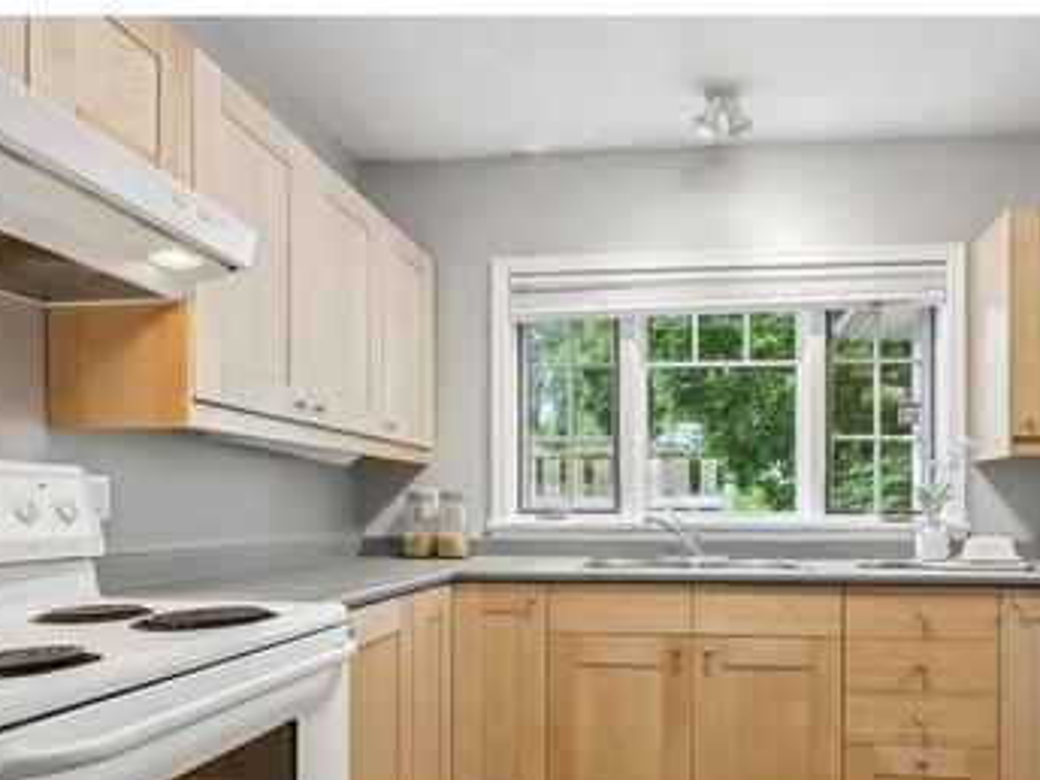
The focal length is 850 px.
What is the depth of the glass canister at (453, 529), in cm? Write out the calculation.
Edge pixels: (457, 492), (452, 558)
Real span ~ 24.7 cm
Apparent span = sqrt((457 - 452)**2 + (558 - 492)**2) = 66 px
Distance from the camera = focal length * real span / apparent span = 850 * 24.7 / 66 = 318.1 cm
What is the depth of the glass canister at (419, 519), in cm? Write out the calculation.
Edge pixels: (424, 488), (416, 558)
Real span ~ 26.4 cm
Apparent span = sqrt((424 - 416)**2 + (558 - 488)**2) = 70 px
Distance from the camera = focal length * real span / apparent span = 850 * 26.4 / 70 = 320.6 cm
